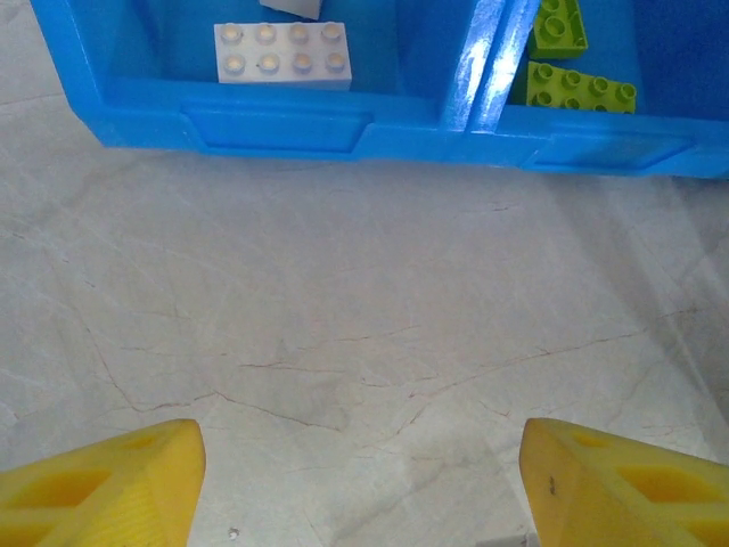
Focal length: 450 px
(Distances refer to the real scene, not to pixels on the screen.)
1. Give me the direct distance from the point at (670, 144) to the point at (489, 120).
Roughly 97 millimetres in a straight line.
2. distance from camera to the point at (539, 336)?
Maybe 233 millimetres.
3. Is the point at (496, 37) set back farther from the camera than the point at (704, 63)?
No.
